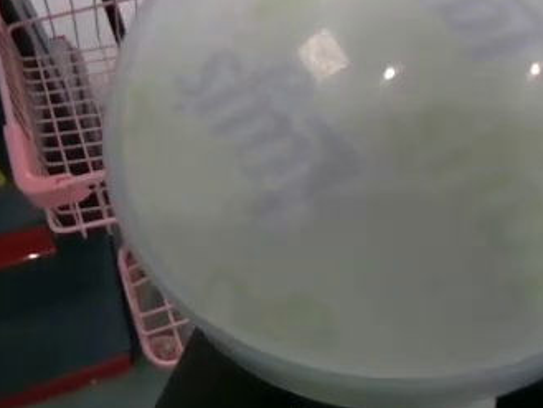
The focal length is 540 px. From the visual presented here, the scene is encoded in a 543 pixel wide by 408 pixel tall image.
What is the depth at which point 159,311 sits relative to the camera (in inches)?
43.17

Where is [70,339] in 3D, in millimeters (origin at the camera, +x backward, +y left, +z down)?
(-1031, 359, 245)

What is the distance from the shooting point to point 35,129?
1.854 ft

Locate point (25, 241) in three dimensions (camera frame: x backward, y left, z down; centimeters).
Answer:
(-70.0, 29.6, 4.6)

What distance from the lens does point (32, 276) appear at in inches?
42.42

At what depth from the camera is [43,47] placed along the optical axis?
0.692 meters

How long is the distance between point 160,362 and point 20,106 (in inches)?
23.57

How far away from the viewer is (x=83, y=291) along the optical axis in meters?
1.067

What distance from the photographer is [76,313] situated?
105.1cm

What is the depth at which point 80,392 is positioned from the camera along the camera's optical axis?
1.083 meters

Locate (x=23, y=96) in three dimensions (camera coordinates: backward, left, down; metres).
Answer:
(-0.578, 0.246, -0.108)

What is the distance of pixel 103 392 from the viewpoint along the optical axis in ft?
3.556

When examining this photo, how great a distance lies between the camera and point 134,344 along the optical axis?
3.529 ft
